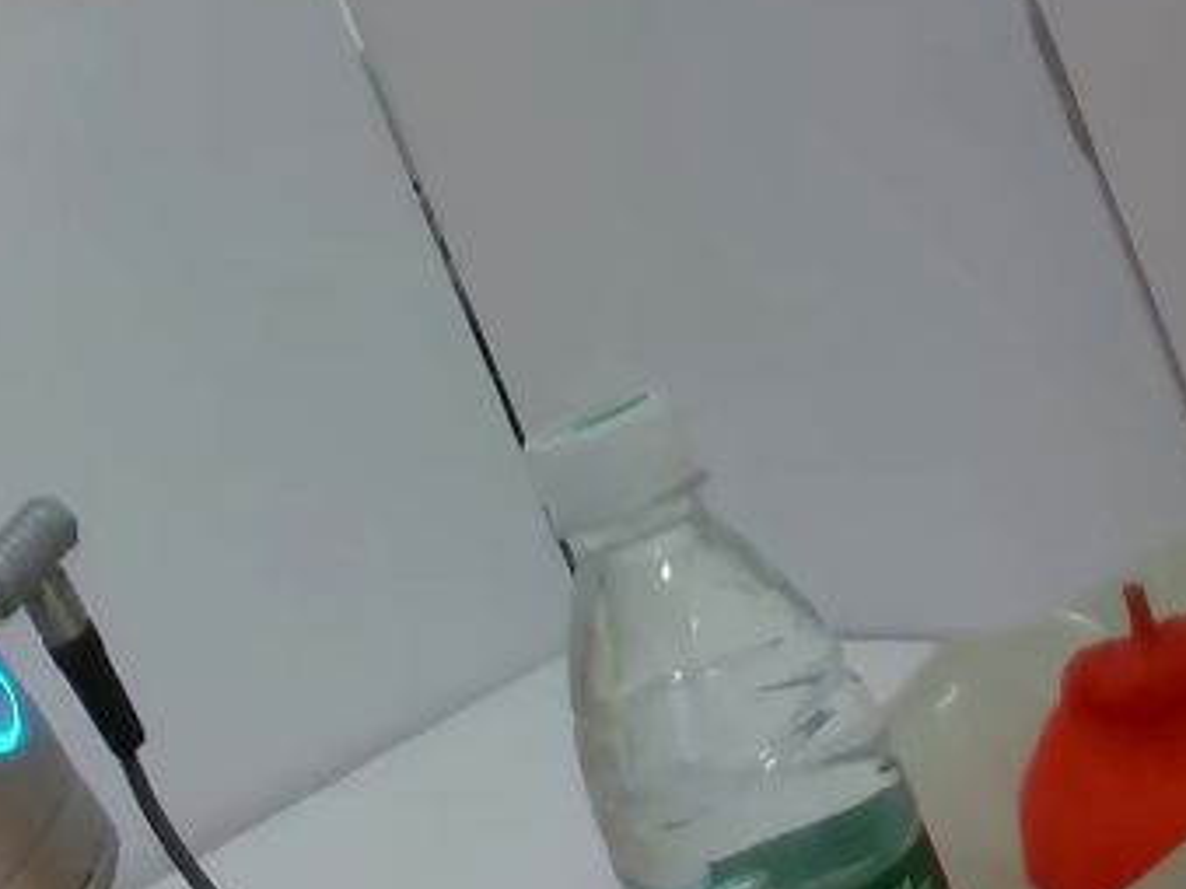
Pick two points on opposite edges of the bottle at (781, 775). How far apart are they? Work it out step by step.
True size ≈ 5.7 cm
Edges: (607, 845), (883, 735)
Size in pixels = √((883 − 607)² + (845 − 735)²) = 297 px
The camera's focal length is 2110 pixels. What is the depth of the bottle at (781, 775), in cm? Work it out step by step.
Distance = focal length × true size / size in pixels = 2110 × 5.7 / 297 = 40.5 cm
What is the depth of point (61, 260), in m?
0.931
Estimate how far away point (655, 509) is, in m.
0.403
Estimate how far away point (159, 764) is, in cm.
92.3
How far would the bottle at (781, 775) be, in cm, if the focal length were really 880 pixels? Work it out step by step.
Distance = focal length × true size / size in pixels = 880 × 5.7 / 297 = 16.9 cm
